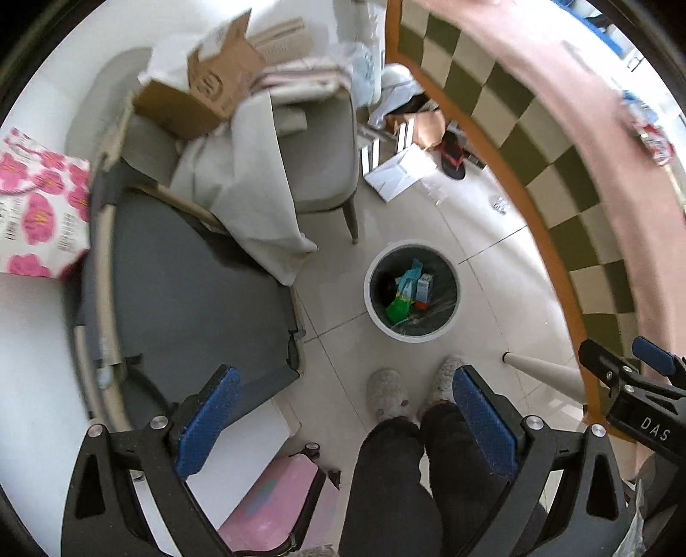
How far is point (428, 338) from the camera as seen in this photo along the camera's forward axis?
0.59 meters

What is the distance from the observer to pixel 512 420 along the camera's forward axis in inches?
2.61

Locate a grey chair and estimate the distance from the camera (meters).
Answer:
[317, 163], 0.474 meters

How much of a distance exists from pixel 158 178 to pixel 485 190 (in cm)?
103.1

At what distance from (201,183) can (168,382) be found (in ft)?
1.16

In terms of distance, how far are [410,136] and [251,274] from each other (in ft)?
2.40

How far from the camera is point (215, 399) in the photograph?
8.4cm

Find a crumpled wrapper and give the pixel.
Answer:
[650,128]

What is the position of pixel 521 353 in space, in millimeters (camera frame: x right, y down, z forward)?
(652, 232, 795)

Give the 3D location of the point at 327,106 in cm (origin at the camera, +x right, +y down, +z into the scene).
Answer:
(-3.8, -41.0, 48.2)

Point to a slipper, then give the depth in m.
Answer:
(452, 156), 0.852 m

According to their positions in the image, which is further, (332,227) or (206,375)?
(332,227)

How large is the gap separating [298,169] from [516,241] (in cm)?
82.4

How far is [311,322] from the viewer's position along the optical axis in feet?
2.88

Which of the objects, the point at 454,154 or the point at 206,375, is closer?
the point at 206,375

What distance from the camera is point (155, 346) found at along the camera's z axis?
11.00 inches

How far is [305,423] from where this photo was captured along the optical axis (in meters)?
0.84

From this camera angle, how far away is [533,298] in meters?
0.81

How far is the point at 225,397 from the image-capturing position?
93 millimetres

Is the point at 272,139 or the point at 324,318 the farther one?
the point at 324,318

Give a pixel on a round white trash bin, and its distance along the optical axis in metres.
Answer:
(373,315), 0.600 metres

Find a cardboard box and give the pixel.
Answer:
[201,92]
